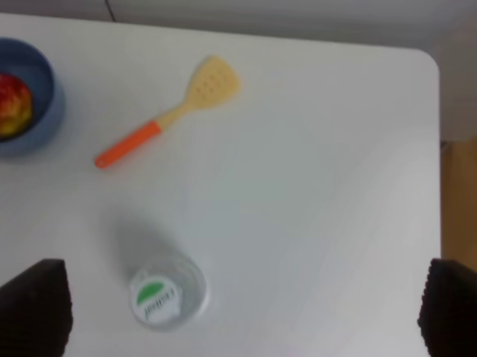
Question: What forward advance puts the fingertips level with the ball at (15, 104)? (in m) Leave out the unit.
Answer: 0.349

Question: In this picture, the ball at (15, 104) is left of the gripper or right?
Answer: left

